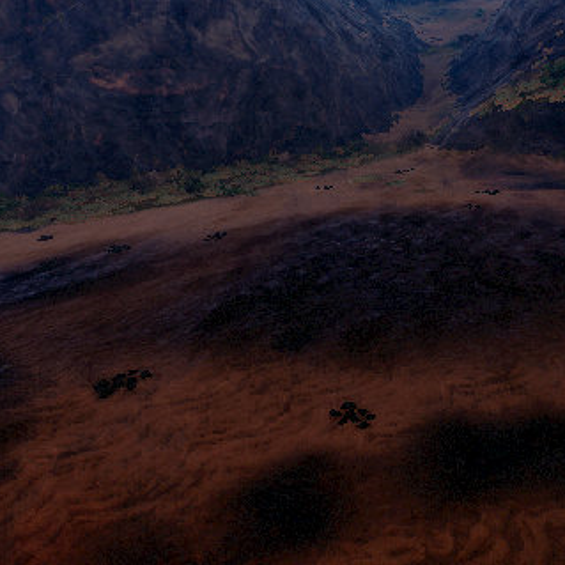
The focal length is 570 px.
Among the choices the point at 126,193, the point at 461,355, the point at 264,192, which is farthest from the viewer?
the point at 126,193

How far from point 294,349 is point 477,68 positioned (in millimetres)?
28052

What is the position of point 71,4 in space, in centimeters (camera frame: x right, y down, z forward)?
(-913, -1203, 2851)

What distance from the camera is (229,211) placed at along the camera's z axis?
18.1 meters

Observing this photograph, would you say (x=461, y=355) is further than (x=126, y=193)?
No

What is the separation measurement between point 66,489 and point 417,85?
32439 millimetres

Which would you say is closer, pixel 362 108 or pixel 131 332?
pixel 131 332

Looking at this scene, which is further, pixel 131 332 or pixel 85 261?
pixel 85 261

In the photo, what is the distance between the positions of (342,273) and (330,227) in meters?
3.59

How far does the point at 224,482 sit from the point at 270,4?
2885 centimetres

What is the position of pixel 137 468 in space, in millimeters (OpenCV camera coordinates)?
(-1590, 2086, 6237)

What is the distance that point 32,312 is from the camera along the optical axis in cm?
1183

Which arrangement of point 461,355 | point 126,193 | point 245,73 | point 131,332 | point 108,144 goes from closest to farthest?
point 461,355, point 131,332, point 126,193, point 108,144, point 245,73

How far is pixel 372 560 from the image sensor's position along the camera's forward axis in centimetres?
422

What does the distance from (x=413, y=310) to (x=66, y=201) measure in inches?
668

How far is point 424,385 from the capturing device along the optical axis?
22.6 ft

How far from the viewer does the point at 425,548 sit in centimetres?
430

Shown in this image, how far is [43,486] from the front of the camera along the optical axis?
245 inches

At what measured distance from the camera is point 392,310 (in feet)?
30.5

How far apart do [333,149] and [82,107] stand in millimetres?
10645

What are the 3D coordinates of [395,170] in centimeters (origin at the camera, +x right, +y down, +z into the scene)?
(415, -386, 2079)

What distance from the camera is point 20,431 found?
7411mm

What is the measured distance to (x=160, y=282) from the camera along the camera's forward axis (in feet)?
40.9
